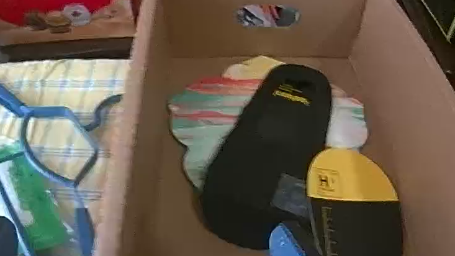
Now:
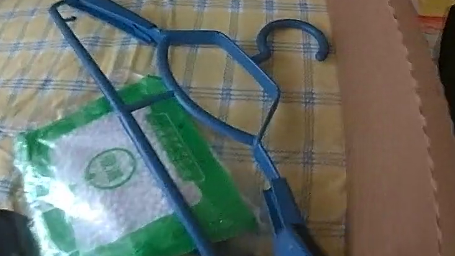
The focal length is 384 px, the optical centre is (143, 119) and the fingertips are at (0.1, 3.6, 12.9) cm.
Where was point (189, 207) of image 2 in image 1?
[23, 227]
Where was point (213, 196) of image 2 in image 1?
[41, 220]
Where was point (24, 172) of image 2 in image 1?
out of view
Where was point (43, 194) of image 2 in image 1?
out of view
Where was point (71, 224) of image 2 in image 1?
out of view
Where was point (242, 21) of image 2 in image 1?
[89, 97]
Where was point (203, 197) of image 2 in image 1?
[34, 221]
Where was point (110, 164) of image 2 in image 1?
out of view
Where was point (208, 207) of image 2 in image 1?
[36, 227]
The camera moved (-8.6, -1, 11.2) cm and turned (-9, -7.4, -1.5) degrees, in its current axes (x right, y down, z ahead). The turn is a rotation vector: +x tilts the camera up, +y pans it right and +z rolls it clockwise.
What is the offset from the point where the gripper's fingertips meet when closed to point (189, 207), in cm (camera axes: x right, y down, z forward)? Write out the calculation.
Match in image 1: (23, 227)
Lens distortion: too large to triangulate
Depth ≈ 20.0 cm
Right of the camera ≈ 2.5 cm
Down from the camera ≈ 4.7 cm
From the fingertips = (right, down, depth) - fingertips = (2.5, 4.7, 20.0) - (0.1, 3.6, 12.9) = (2.4, 1.1, 7.1) cm
Between the fingers? no
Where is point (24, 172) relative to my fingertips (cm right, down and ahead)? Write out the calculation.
Match in image 1: out of view, so can't triangulate
Depth ≈ 25.4 cm
Right of the camera ≈ -8.2 cm
Down from the camera ≈ 3.6 cm
From the fingertips = (right, down, depth) - fingertips = (-8.2, 3.6, 25.4) - (0.1, 3.6, 12.9) = (-8.3, 0.0, 12.5) cm
Between the fingers? no
